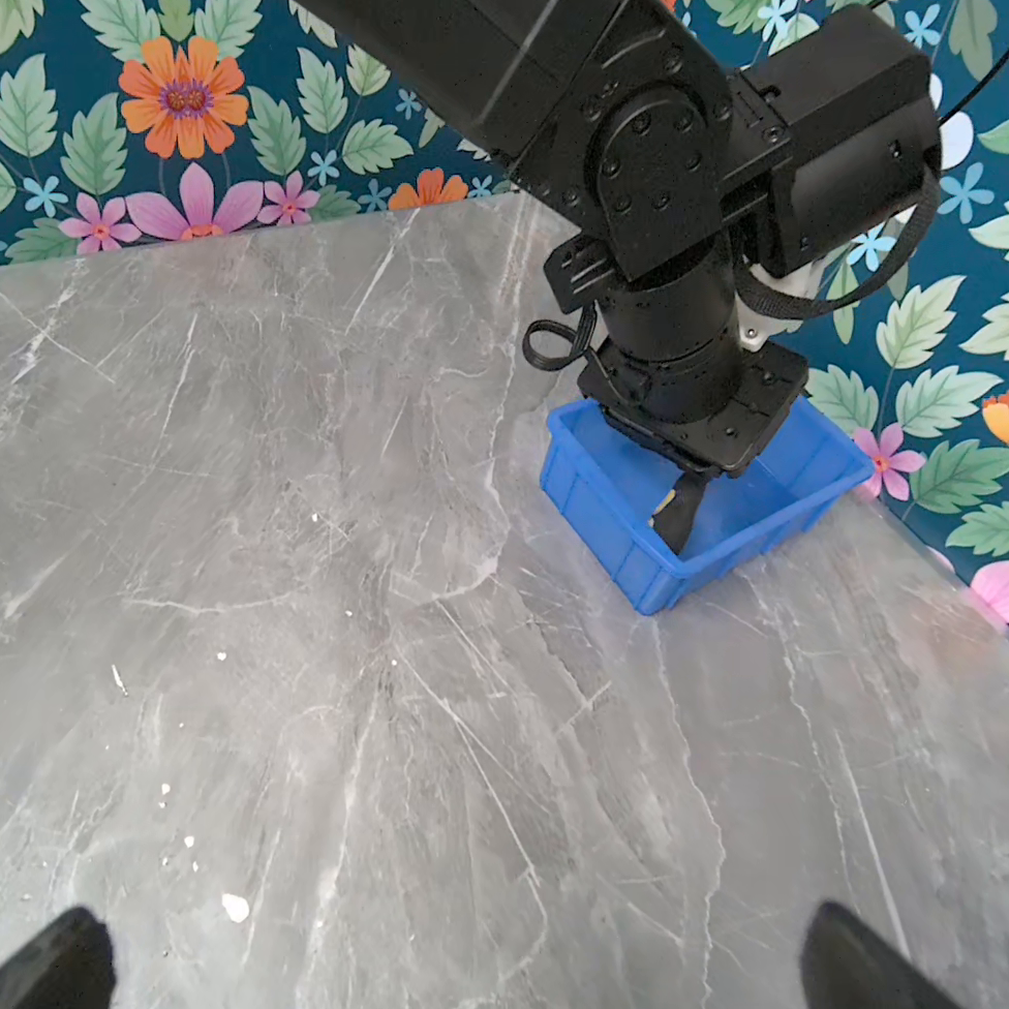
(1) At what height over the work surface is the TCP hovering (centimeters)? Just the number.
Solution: 24.5
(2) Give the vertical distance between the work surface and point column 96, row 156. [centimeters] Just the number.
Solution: 6.1
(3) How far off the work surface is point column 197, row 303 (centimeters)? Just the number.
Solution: 0.0
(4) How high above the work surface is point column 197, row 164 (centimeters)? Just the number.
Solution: 4.8
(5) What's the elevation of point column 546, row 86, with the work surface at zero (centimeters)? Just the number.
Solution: 27.9
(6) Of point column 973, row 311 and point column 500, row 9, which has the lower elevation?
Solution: point column 973, row 311
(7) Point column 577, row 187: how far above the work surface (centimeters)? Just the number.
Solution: 25.4
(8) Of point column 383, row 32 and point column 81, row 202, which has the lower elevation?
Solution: point column 81, row 202
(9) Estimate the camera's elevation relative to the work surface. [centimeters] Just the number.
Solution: 34.9
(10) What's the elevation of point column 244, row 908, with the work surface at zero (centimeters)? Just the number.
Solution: 0.0
